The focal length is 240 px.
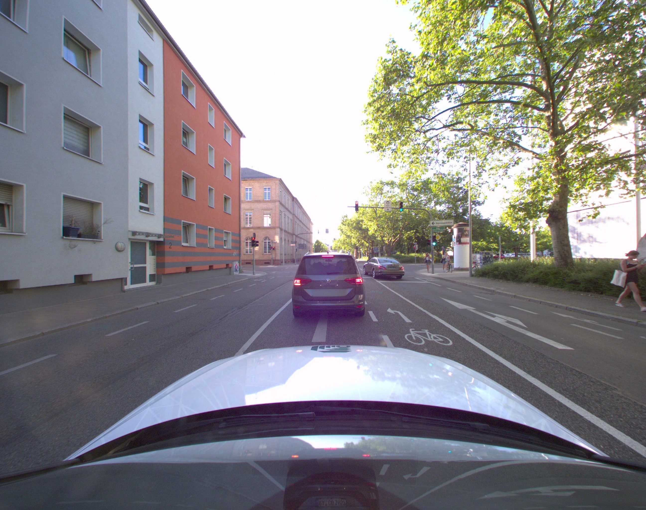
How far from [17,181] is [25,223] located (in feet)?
3.65

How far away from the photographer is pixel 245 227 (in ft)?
126

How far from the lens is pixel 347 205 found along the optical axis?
20.5 meters

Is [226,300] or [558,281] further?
[558,281]

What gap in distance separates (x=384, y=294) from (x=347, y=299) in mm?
4397

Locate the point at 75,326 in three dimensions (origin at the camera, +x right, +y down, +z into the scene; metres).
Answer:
(-5.93, 1.70, 5.69)

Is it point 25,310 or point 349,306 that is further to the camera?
point 25,310

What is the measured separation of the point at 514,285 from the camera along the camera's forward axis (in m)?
11.3

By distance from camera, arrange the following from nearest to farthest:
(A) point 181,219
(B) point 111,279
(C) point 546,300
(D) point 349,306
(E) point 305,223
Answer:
(D) point 349,306 → (C) point 546,300 → (B) point 111,279 → (A) point 181,219 → (E) point 305,223

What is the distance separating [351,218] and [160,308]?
6374 cm

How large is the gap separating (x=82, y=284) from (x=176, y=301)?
3.13 m

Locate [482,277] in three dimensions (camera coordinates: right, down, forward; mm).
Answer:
(9328, 1440, 14537)

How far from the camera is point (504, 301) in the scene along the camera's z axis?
26.3 feet

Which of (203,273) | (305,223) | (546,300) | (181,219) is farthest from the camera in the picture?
(305,223)

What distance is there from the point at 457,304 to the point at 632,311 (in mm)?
4062

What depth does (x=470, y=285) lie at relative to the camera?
41.0 feet

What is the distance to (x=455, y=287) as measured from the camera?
11671 millimetres

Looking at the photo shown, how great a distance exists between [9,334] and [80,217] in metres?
4.95

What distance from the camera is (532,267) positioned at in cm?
1163

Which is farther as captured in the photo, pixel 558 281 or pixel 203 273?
pixel 203 273

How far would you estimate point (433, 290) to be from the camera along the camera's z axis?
10693 millimetres

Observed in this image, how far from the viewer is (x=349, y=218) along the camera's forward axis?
65.2 metres

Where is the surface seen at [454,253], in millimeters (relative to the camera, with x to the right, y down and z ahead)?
(11449, 4, 21725)
